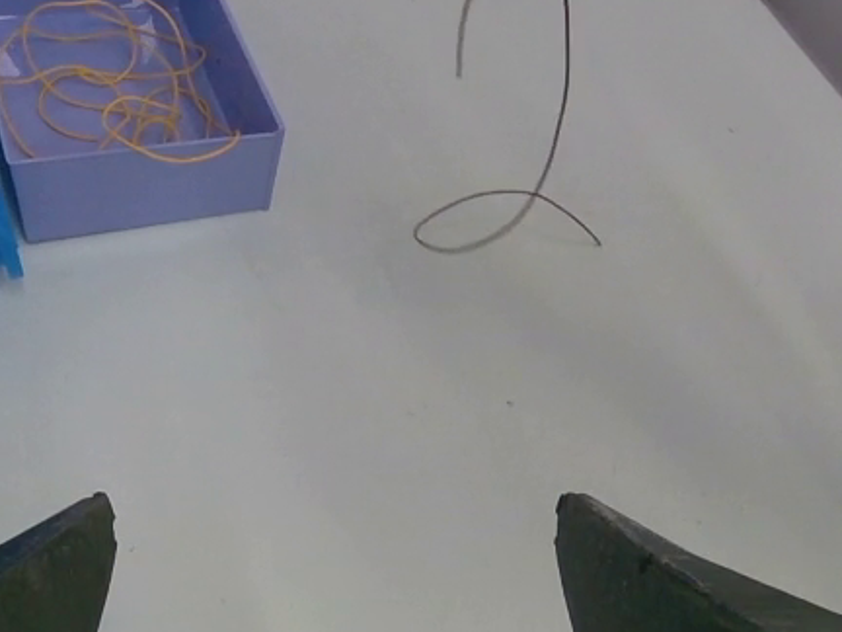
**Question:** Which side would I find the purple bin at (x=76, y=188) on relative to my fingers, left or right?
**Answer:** left

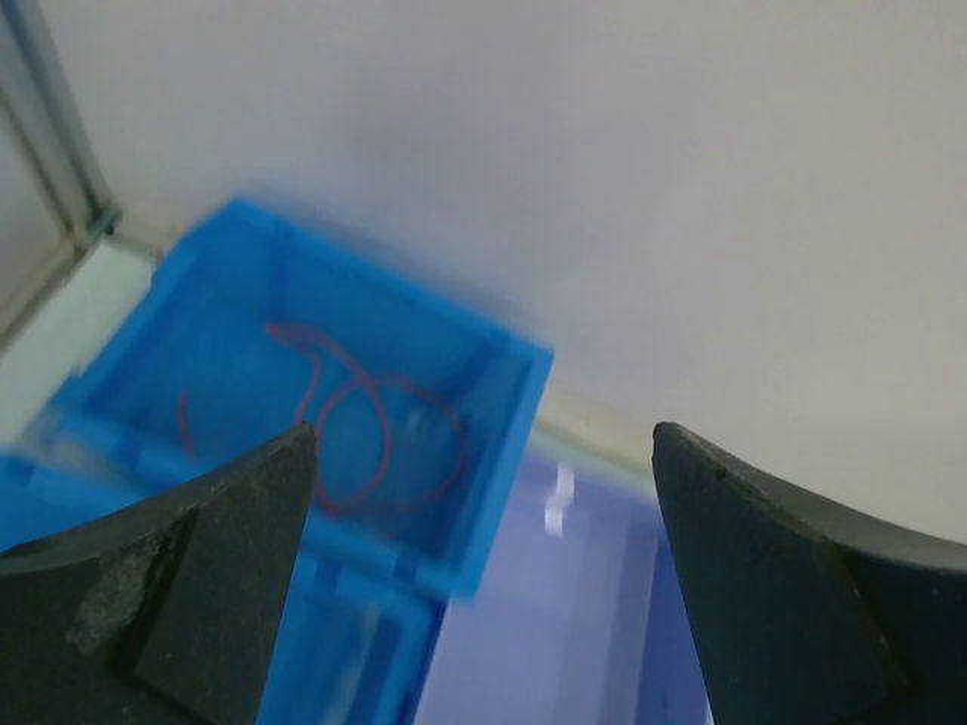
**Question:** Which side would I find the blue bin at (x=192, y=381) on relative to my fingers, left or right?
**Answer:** left

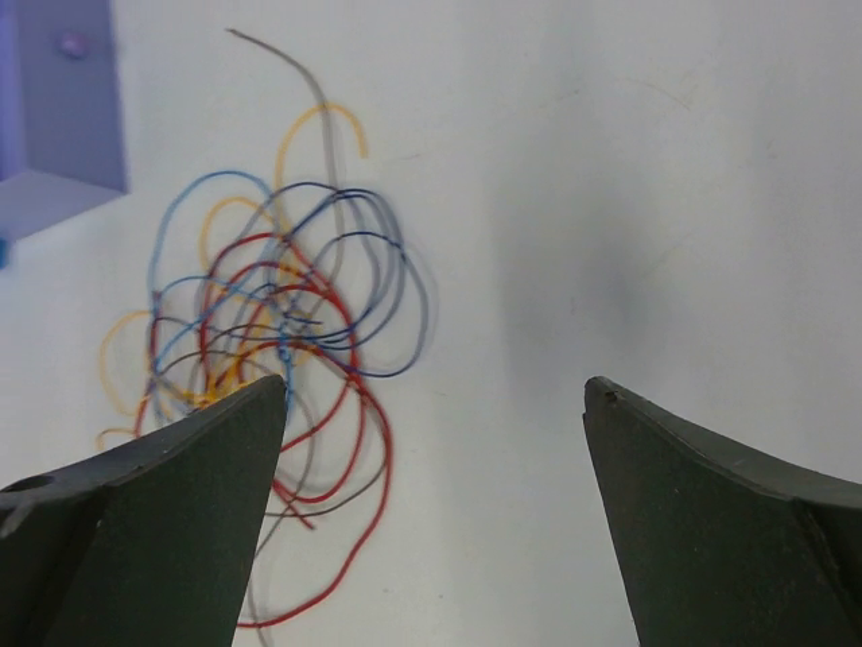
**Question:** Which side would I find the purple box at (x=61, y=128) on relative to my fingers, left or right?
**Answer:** left

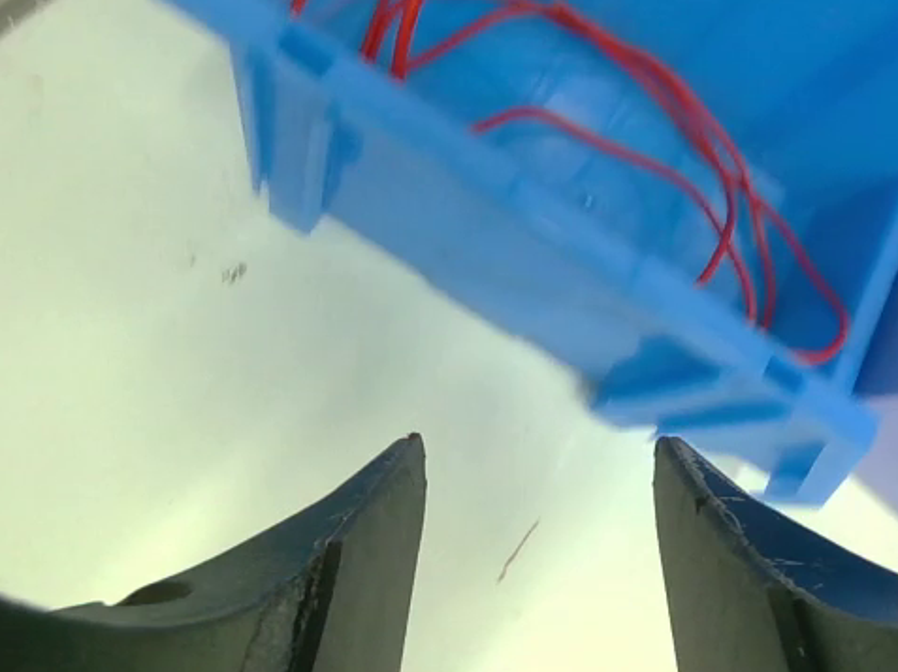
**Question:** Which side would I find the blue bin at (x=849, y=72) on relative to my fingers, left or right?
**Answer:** right

